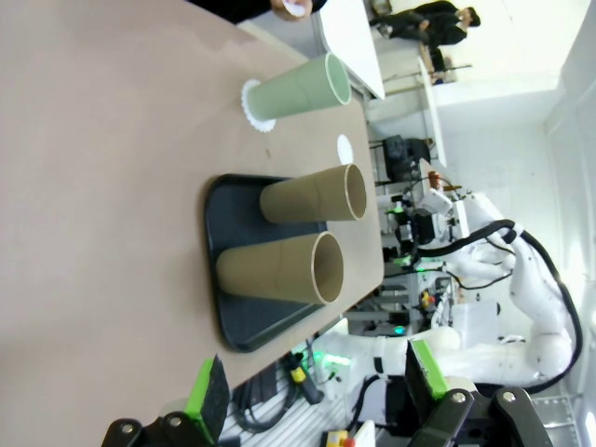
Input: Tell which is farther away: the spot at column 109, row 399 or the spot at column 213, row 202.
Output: The spot at column 213, row 202 is farther.
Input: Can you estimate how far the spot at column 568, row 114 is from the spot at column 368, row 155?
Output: It comes to 373.7 cm.
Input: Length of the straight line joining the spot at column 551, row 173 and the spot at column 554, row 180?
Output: Straight line: 9.7 cm.
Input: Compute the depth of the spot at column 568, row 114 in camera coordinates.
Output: I'd estimate 296.4 cm.
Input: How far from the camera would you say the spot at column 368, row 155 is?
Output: About 106.0 cm from the camera.
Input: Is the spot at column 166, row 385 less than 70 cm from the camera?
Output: Yes
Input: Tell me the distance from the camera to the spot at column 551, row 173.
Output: The spot at column 551, row 173 sits about 365.6 cm away.
